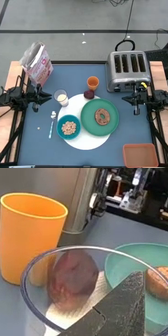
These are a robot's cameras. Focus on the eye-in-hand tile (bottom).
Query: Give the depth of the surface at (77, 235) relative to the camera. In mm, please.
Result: about 519 millimeters
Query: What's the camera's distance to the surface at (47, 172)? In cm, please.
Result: about 48 centimeters
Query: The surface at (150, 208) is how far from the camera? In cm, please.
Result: about 75 centimeters
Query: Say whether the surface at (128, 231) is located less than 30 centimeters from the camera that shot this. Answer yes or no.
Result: no
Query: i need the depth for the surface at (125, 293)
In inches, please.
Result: about 3 inches
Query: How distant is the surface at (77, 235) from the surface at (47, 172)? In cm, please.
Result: about 12 centimeters
